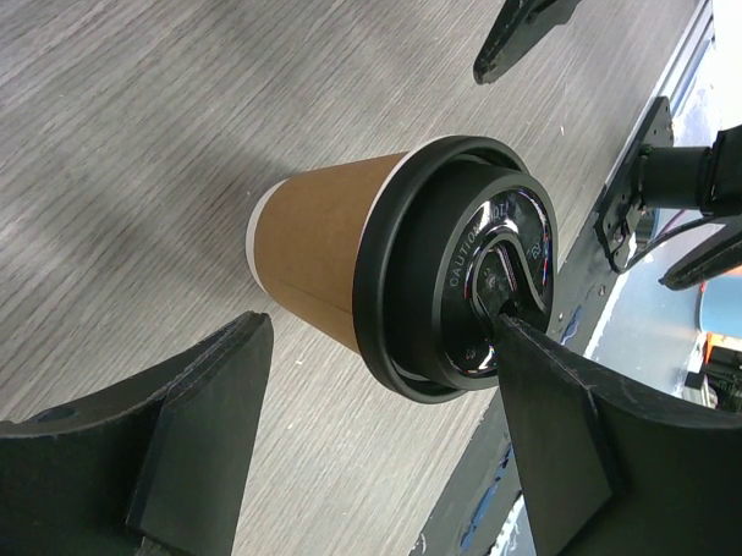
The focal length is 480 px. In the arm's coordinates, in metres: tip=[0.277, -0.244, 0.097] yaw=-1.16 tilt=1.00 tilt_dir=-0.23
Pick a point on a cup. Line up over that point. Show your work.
Cup: pixel (400, 253)
Spot straight below the gripper: (381, 324)
Gap right in the image ≈ -0.005 m (measured parallel to the ground, though from here the point appears right of the landing spot)
Gap up in the image ≈ 0.023 m
Image right, in the arm's axes = (cos(yaw), sin(yaw)) = (cos(-1.16), sin(-1.16)) = (0.399, -0.917)
Image up, in the arm's axes = (-sin(yaw), cos(yaw)) = (0.917, 0.399)
Move = gap right × image right + gap up × image up = -0.005 × (0.399, -0.917) + 0.023 × (0.917, 0.399) = (0.019, 0.014) m
Target = tip + move = (0.277, -0.244) + (0.019, 0.014) = (0.296, -0.230) m
Distance to move = √(0.019² + 0.014²) = 0.024 m
Already lined up (within 0.02 m)? 0.024 ≥ 0.02, so no
